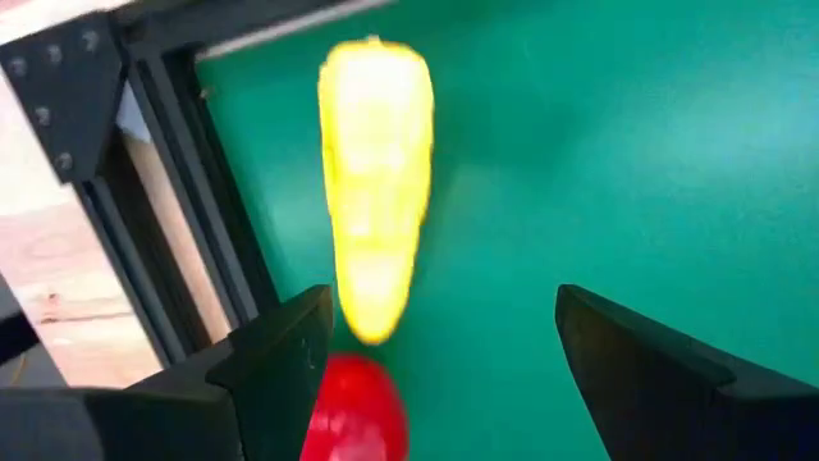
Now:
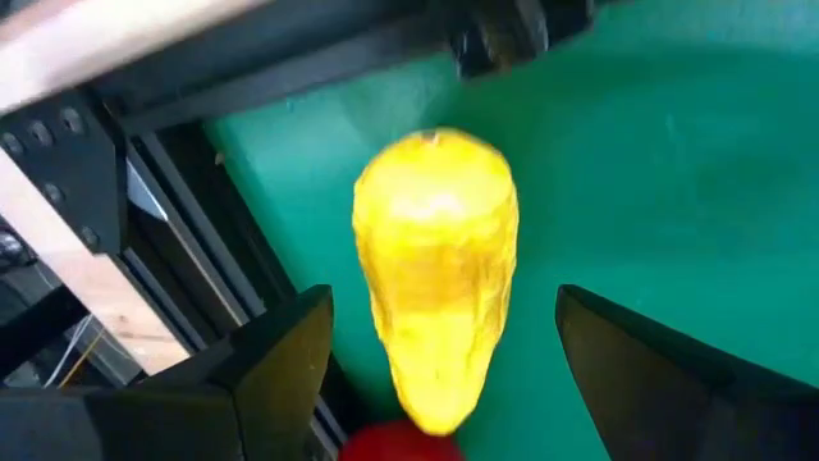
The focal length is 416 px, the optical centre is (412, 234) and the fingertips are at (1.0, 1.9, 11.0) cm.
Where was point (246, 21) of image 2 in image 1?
out of view
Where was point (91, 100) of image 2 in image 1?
[111, 24]
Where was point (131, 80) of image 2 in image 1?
[144, 10]
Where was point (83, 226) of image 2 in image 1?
[62, 152]
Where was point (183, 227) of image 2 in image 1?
[165, 148]
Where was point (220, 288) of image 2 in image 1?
[190, 223]
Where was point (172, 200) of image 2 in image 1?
[160, 121]
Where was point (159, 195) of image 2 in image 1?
[149, 116]
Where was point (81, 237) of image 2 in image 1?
[54, 165]
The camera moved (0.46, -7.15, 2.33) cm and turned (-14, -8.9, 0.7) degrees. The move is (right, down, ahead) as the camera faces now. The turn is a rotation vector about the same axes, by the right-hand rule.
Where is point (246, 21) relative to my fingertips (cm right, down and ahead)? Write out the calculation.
Same point in image 1: out of view, so can't triangulate
Depth by eye ≈ 9.1 cm
Right of the camera = (x - centre x) × depth / focal length = (246 - 412) × 9.1 / 416 = -3.6 cm
Down from the camera = (y - centre y) × depth / focal length = (21 - 234) × 9.1 / 416 = -4.7 cm
From the fingertips = (right, down, depth) - fingertips = (-3.6, -4.7, 9.1) - (1.0, 1.9, 11.0) = (-4.6, -6.6, -1.9) cm
Would closing now pinch that exact spot? no
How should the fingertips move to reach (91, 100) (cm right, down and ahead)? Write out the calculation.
Same point in image 1: (111, 24)
Lens distortion: small
With the camera's turn undone = (111, 24) rotated by (14, 8.9, -0.7) degrees = (158, -89)
Disparity in y = -89 - 100 = -189 px
Pixels from centre = -89 - 234 = -323 px
Depth = (focal length × move down - pixels from centre × move ahead) / disparity = (416 × (-7.15) - (-323) × 2.33) / (-189) = (-2974.4 - (-752.59)) / (-189) = -2221.81 / (-189) = 11.8 cm
Right of the camera ≈ -9.3 cm
Down from the camera ≈ -3.8 cm
From the fingertips = (right, down, depth) - fingertips = (-9.3, -3.8, 11.8) - (1.0, 1.9, 11.0) = (-10.3, -5.7, 0.8) cm
Would closing now pinch that exact spot? no
